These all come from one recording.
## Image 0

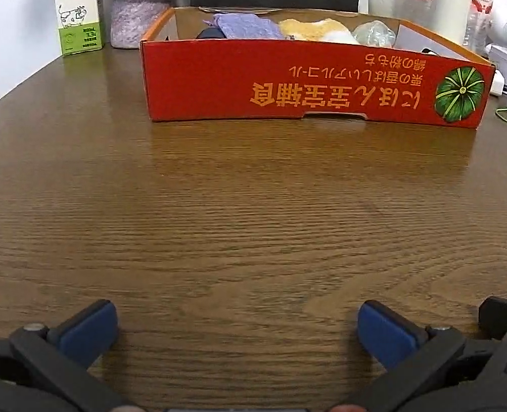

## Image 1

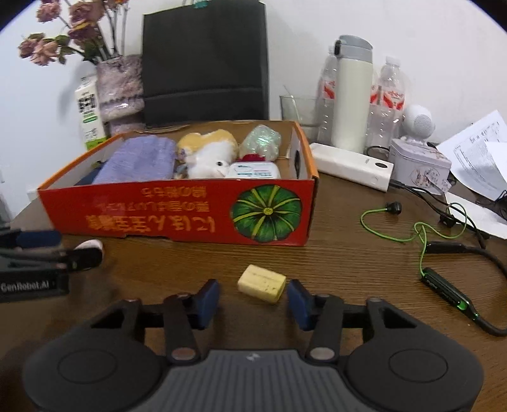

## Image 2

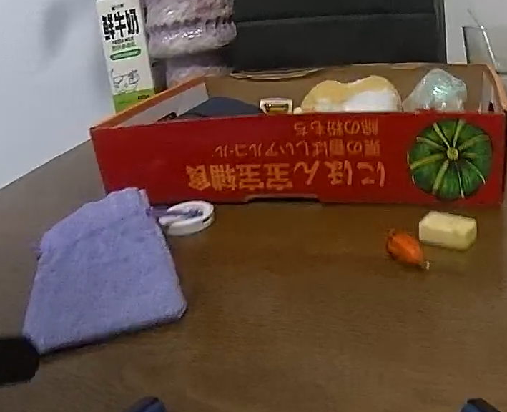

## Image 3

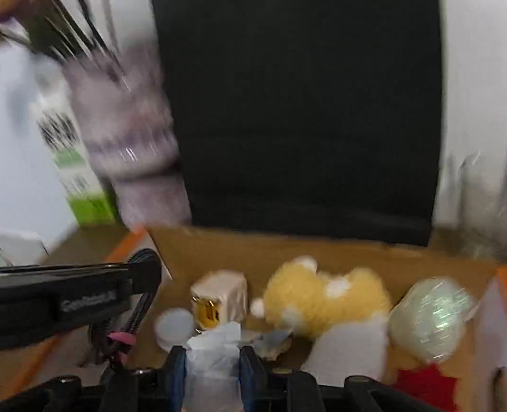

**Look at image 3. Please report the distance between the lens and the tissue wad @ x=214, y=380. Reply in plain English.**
About 106 mm.

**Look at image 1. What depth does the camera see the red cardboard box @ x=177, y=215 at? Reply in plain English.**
Somewhere near 204 mm.

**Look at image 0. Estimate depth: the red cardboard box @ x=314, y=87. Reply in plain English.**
It's about 302 mm away.

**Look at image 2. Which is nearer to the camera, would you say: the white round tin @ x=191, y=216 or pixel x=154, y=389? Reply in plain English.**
Should be pixel x=154, y=389.

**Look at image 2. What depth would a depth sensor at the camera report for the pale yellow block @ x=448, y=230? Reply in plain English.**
Close to 305 mm.

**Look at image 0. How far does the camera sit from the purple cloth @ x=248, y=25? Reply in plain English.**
It's 387 mm away.

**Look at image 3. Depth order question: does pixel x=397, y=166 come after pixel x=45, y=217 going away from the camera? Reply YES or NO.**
NO

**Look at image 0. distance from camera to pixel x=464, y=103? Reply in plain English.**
That's 319 mm.

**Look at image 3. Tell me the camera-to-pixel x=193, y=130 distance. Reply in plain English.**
I'd estimate 341 mm.

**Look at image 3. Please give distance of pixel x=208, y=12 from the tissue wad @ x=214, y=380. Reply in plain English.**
Just about 287 mm.

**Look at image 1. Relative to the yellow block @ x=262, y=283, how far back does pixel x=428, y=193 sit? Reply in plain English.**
The gap is 131 mm.

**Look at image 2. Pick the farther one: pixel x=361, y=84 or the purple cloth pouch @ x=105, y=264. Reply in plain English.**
Pixel x=361, y=84, I'd say.

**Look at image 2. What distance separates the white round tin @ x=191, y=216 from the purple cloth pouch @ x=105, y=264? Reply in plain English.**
It comes to 81 mm.

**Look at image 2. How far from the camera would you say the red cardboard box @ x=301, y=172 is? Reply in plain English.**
387 mm from the camera.

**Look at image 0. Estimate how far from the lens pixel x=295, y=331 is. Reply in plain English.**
The camera is 154 mm from pixel x=295, y=331.

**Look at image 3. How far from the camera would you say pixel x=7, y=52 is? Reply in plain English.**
Depth: 499 mm.

